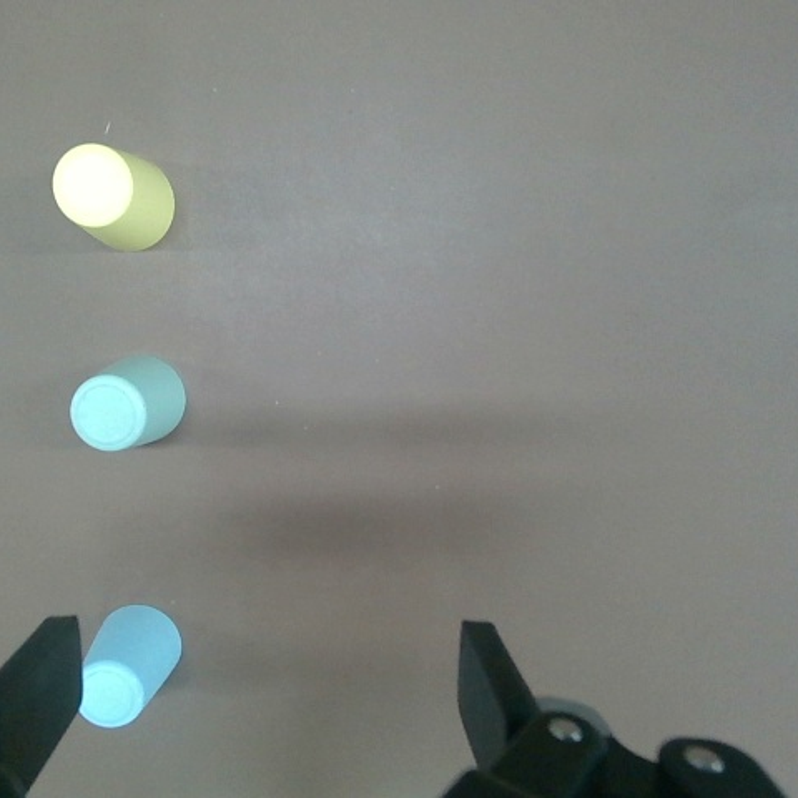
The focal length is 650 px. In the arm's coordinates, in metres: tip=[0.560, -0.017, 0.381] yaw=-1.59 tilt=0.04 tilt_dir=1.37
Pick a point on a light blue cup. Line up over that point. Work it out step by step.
Light blue cup: pixel (125, 662)
Going straight down, the gripper lands at: (319, 422)
Error right in the picture ≈ -0.151 m
Error up in the picture ≈ -0.177 m
Picture right, in the arm's axes = (cos(yaw), sin(yaw)) = (cos(-1.59), sin(-1.59)) = (-0.019, -1.000)
Picture up, in the arm's axes = (-sin(yaw), cos(yaw)) = (1.000, -0.019)
Move = error right × picture right + error up × picture up = -0.151 × (-0.019, -1.000) + (-0.177) × (1.000, -0.019) = (-0.174, 0.154) m
Target = tip + move = (0.560, -0.017) + (-0.174, 0.154) = (0.386, 0.137) m
Distance to move = √((-0.174)² + 0.154²) = 0.232 m
Already lined up (within 0.02 m)? 0.232 ≥ 0.02, so no
